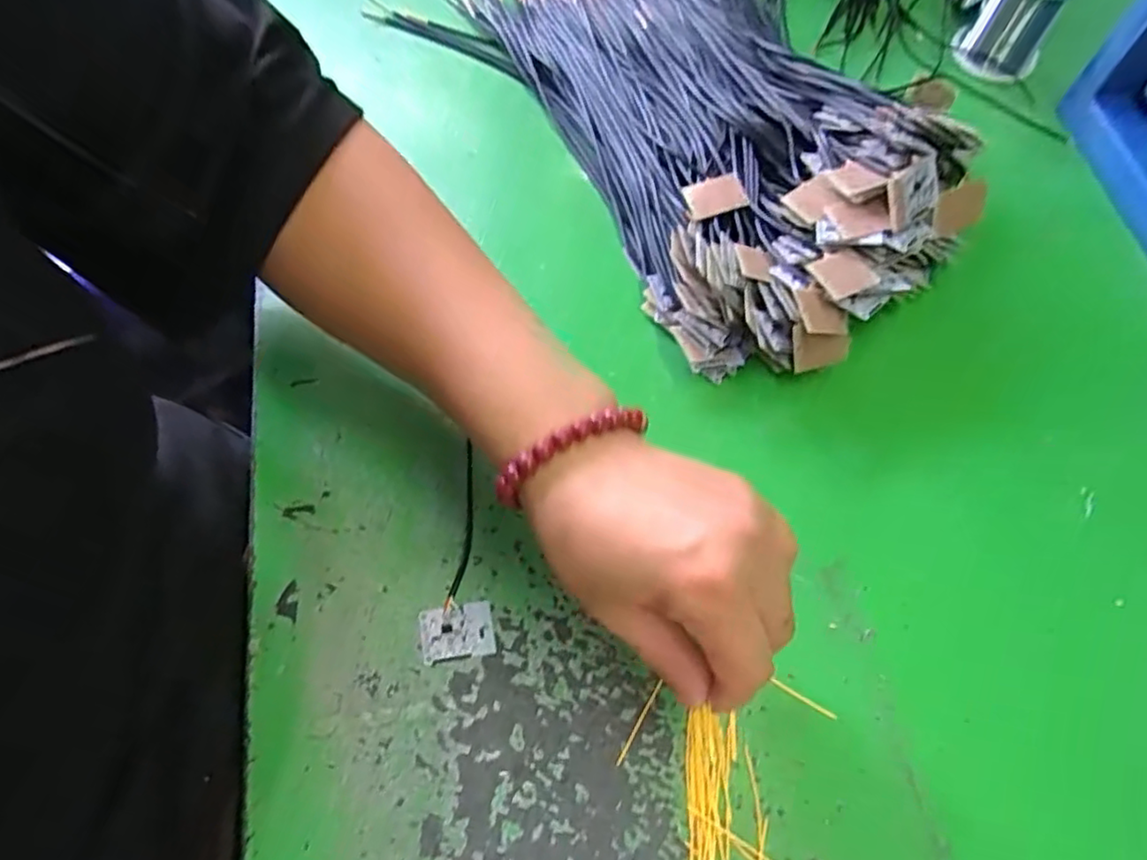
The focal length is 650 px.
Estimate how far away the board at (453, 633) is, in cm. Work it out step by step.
Edges: (420, 638), (494, 627)
Physical size ≈ 3.4 cm
Size in the image = √((494 − 420)² + (638 − 627)²) = 75 px
Distance from the camera = focal length × physical size ÷ size in the image = 650 × 3.4 ÷ 75 = 29.5 cm
